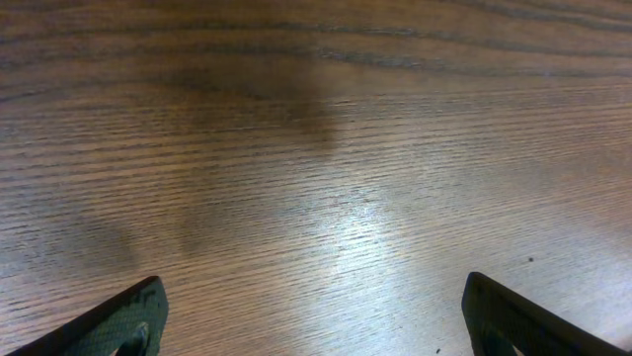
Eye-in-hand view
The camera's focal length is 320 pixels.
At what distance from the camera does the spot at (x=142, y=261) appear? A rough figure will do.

10 centimetres

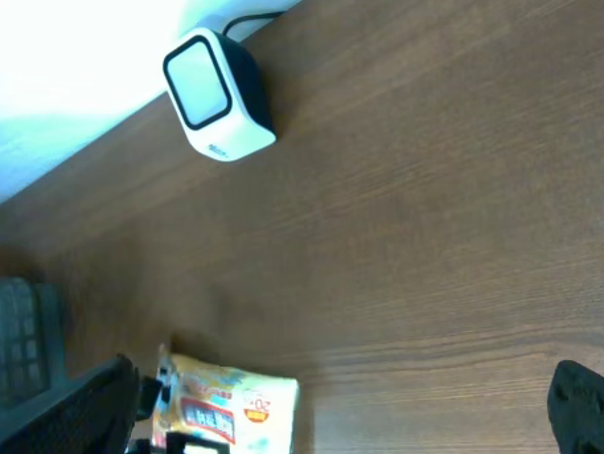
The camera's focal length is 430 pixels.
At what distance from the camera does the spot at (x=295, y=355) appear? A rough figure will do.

48 centimetres

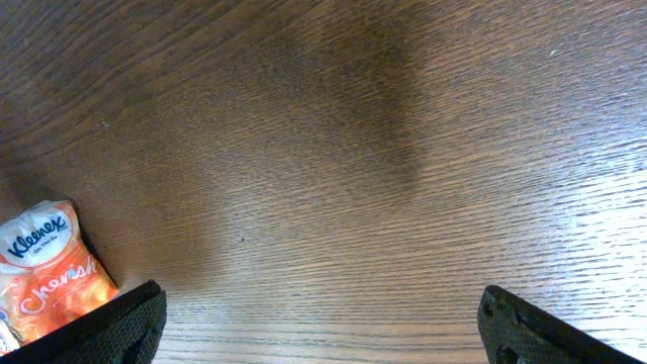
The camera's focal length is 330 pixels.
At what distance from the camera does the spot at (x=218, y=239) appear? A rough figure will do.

17 centimetres

